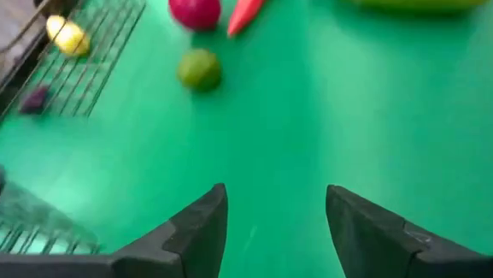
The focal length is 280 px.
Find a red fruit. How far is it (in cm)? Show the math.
Position in the image: (194, 5)
Opposite edges: (170, 11), (220, 11)
Size in the image = 220 - 170 = 50 px
True size ≈ 6.6 cm
Distance from the camera = focal length × true size / size in the image = 280 × 6.6 / 50 = 37.0 cm
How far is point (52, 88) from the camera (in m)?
0.41
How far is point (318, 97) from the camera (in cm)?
29.2
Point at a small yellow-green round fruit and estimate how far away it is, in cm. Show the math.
Position in the image: (200, 69)
Opposite edges: (178, 70), (220, 70)
Size in the image = 220 - 178 = 42 px
True size ≈ 4.8 cm
Distance from the camera = focal length × true size / size in the image = 280 × 4.8 / 42 = 32.0 cm
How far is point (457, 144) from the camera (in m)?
0.23
